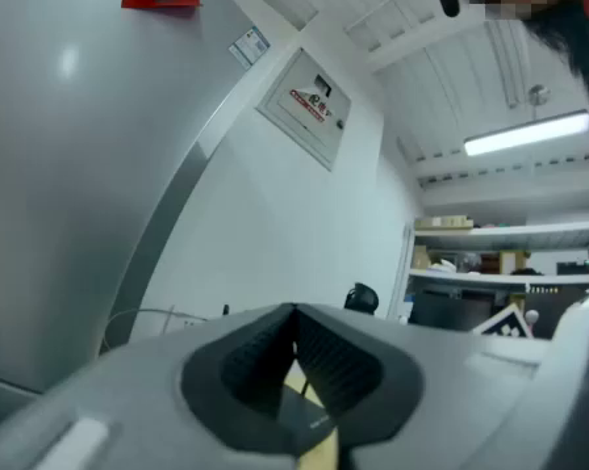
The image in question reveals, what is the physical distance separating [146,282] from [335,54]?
57.04 inches

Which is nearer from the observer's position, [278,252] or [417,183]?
[278,252]

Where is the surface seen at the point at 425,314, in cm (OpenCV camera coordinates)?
(97.9, 62.2, 133.3)

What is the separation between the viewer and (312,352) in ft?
0.312

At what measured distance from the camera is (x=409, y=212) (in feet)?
6.438

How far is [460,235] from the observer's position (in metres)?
1.450

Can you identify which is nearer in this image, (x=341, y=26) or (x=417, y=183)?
(x=341, y=26)

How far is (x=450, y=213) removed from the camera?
2201 millimetres

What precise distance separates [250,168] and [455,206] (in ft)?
8.403

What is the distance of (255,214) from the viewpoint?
64.4 cm

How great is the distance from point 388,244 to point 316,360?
1.740 metres

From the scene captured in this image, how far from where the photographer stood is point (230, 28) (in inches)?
9.55

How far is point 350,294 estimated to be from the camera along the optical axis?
108.2 cm

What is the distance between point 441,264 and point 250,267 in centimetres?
172.3

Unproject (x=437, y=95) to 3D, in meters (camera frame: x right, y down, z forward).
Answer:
(1.249, -1.146, 1.234)

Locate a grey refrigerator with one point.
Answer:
(30,175)

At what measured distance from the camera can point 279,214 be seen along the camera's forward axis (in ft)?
2.296

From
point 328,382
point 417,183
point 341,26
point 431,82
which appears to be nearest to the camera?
point 328,382
